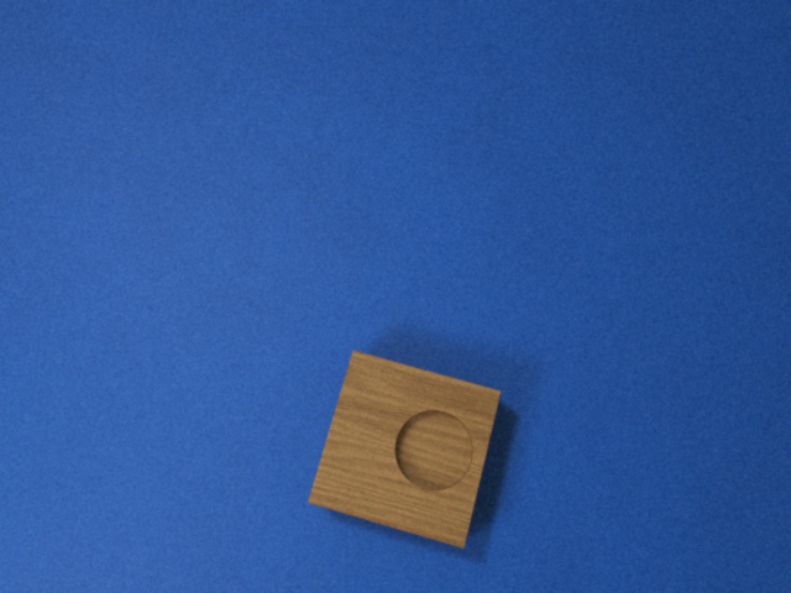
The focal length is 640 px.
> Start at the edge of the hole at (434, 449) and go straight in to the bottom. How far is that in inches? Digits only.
0.3
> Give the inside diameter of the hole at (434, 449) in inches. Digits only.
1.8
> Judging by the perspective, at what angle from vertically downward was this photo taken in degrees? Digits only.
14
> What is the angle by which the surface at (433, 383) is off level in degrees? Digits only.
0
